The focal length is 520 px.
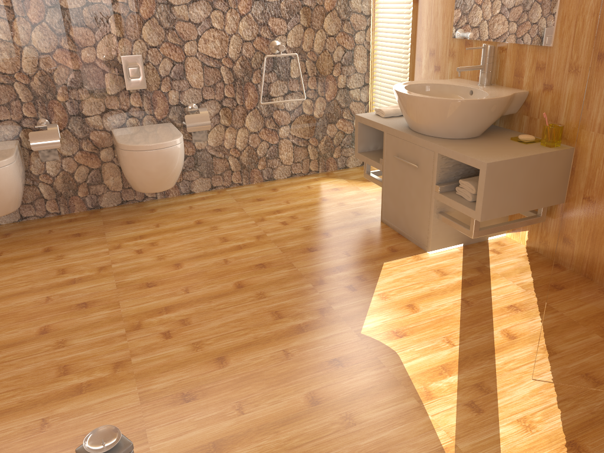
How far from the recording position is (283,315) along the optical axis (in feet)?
7.20

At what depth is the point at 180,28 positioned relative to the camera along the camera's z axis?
10.4 ft

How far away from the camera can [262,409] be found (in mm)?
1701

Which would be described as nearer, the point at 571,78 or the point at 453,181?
the point at 571,78

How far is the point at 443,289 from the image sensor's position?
2354 millimetres

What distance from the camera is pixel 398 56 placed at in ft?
11.4

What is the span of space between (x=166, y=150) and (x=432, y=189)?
4.76 feet

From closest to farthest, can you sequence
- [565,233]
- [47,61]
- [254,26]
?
[565,233] < [47,61] < [254,26]

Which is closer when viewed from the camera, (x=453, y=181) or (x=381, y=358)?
(x=381, y=358)

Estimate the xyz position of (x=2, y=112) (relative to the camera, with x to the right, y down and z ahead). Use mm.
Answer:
(-1692, -645, 2957)

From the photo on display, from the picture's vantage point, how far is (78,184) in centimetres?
326

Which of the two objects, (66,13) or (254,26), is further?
(254,26)

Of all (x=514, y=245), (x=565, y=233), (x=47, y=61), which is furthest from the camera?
(x=47, y=61)

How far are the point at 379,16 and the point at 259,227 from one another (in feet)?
5.68

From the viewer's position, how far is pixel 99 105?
10.3 feet

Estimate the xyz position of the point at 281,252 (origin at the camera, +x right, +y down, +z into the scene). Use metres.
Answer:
(-0.11, 0.13, 2.74)

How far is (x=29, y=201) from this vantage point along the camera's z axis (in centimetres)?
318

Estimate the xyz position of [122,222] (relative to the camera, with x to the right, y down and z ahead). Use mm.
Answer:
(-1088, -27, 3180)

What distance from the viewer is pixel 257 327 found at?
2.13 metres

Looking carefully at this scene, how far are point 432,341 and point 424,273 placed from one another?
54 cm

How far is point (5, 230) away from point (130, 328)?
1485 millimetres

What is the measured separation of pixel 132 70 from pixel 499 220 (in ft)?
7.48

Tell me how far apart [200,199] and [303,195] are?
689 mm
